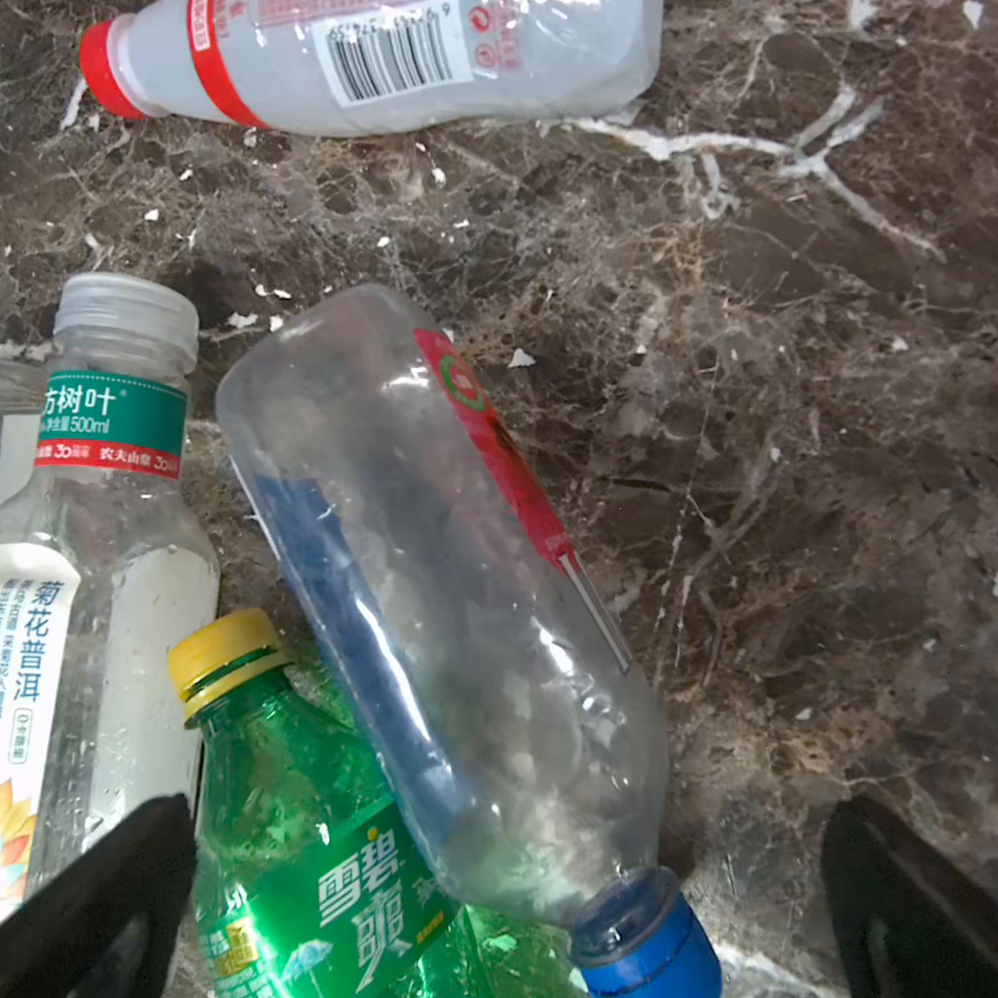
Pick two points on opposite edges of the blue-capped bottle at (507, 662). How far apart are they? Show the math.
Actual span ≈ 6.1 cm
Edge pixels: (365, 733), (611, 612)
Span in pixels = √((611 - 365)² + (733 - 612)²) = 274 px
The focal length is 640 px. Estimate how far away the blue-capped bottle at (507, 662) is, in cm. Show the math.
Depth = focal length · actual span / span in pixels = 640 · 6.1 / 274 = 14.2 cm
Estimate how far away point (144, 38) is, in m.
0.21
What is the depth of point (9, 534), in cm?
17.8
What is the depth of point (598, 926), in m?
0.14
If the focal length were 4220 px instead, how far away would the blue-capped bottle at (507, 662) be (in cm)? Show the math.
Depth = focal length · actual span / span in pixels = 4220 · 6.1 / 274 = 93.9 cm
